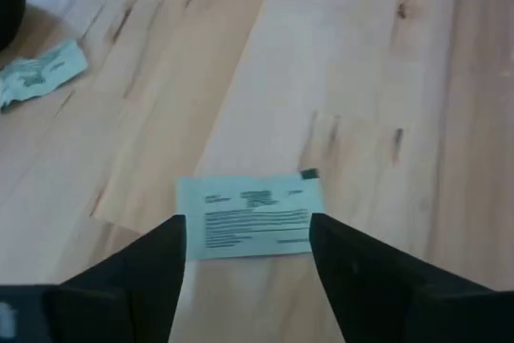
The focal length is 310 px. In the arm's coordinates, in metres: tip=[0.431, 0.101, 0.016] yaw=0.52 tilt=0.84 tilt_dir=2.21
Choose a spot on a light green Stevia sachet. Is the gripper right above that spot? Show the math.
Light green Stevia sachet: pixel (249, 216)
Where the gripper would land: (253, 240)
Error right in the image ≈ -0.001 m
Error up in the image ≈ 0.010 m
Image right, in the arm's axes = (cos(yaw), sin(yaw)) = (cos(0.52), sin(0.52)) = (0.868, 0.497)
Image up, in the arm's axes = (-sin(yaw), cos(yaw)) = (-0.497, 0.868)
Move = error right × image right + error up × image up = -0.001 × (0.868, 0.497) + 0.010 × (-0.497, 0.868) = (-0.006, 0.008) m
New position = tip + move = (0.431, 0.101) + (-0.006, 0.008) = (0.425, 0.109) m
Length of the move = √((-0.006)² + 0.008²) = 0.010 m
Lined up (within 0.02 m)? 0.010 < 0.02, so yes
